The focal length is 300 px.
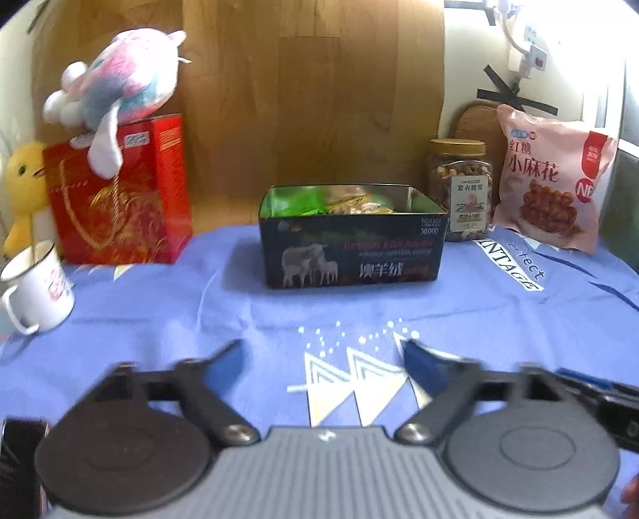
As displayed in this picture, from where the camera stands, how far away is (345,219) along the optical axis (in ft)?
0.97

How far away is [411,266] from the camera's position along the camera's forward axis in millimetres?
333

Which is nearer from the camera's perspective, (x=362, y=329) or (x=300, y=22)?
(x=362, y=329)

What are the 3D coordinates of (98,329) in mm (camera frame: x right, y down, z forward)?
(-249, 60, 251)

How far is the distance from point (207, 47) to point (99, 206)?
281mm

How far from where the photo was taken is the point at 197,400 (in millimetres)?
73

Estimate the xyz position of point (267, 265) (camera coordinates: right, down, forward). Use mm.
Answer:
(-63, -10, 315)

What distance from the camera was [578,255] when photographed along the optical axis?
0.38m

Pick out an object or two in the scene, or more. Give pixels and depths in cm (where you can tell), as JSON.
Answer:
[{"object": "pink snack bag", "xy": [555, 184], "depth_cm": 37.3}, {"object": "white mug", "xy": [36, 291]}, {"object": "yellow peanut packet", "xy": [355, 205], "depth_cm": 42.1}, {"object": "red gift box", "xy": [119, 191], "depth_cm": 30.7}, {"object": "dark tin box", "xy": [352, 255], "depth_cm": 31.7}, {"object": "nut jar", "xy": [459, 189], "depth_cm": 40.1}]

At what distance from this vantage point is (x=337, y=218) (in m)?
0.29

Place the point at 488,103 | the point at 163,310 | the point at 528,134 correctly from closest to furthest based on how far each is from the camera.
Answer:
the point at 163,310
the point at 528,134
the point at 488,103

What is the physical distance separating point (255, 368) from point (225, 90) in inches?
15.47

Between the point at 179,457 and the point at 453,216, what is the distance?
457 mm

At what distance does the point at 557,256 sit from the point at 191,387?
1.685ft

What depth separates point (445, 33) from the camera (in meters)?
0.34

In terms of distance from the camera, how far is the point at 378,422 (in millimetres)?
195

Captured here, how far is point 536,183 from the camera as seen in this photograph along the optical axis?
1.307ft

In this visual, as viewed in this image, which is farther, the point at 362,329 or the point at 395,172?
the point at 395,172
